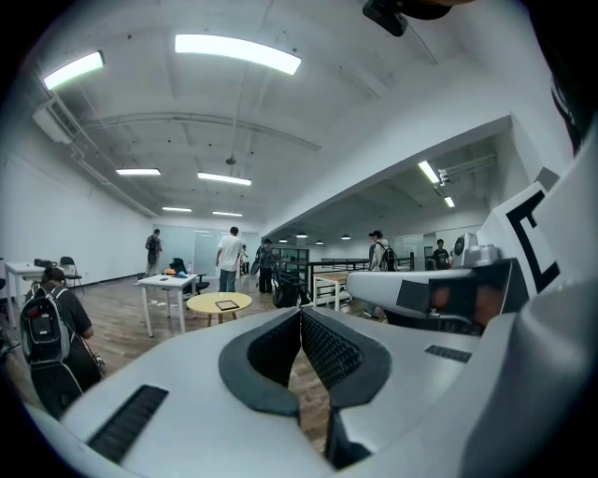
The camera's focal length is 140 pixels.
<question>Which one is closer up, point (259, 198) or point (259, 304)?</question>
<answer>Point (259, 304)</answer>
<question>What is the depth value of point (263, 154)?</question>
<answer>Roughly 3.29 meters</answer>
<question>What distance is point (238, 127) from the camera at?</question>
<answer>Roughly 2.09 meters</answer>
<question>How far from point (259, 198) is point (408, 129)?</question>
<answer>Roughly 6.03 meters</answer>
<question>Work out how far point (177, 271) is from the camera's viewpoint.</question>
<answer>Roughly 2.49 meters</answer>
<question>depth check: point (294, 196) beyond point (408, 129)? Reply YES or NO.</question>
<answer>YES</answer>
